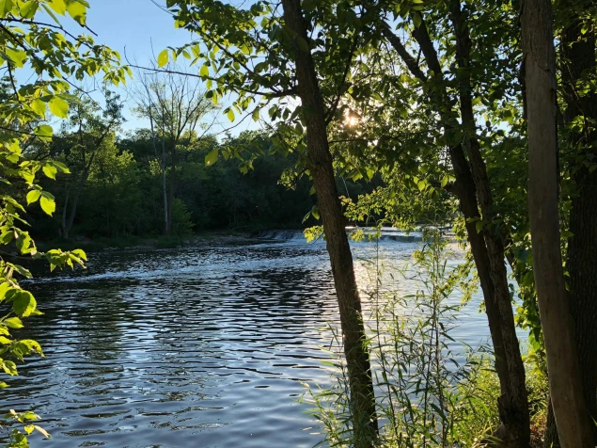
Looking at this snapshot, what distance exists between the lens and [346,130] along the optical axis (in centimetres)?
462

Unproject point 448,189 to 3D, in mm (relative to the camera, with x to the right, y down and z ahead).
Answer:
(1422, -324, 5260)

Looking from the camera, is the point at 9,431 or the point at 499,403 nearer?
the point at 499,403

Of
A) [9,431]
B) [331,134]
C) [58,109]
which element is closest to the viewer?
[58,109]

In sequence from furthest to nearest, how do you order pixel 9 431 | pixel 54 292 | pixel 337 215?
1. pixel 54 292
2. pixel 9 431
3. pixel 337 215

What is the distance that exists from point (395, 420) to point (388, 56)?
366 centimetres

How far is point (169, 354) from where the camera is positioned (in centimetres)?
1182

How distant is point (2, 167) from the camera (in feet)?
10.3

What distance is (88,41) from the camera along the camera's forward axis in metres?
4.10

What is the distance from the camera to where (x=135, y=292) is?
68.6 feet

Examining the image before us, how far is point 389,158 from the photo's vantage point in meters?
4.23

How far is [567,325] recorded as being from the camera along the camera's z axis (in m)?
2.68

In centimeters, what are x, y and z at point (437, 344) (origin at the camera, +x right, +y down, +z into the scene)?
(95, 82, 379)

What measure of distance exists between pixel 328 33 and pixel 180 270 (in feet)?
81.1

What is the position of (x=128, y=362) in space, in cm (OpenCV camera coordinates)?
(-338, 276, 1117)

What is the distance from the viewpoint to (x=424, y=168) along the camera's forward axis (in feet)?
16.0

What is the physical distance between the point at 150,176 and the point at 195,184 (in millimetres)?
6917

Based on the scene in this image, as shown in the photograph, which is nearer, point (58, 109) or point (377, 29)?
point (58, 109)

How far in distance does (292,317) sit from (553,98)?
13.5 m

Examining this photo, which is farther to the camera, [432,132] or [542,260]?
[432,132]

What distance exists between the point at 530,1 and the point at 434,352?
91.4 inches

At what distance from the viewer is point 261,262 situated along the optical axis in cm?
3132

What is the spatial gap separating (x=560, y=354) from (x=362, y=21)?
2.53m
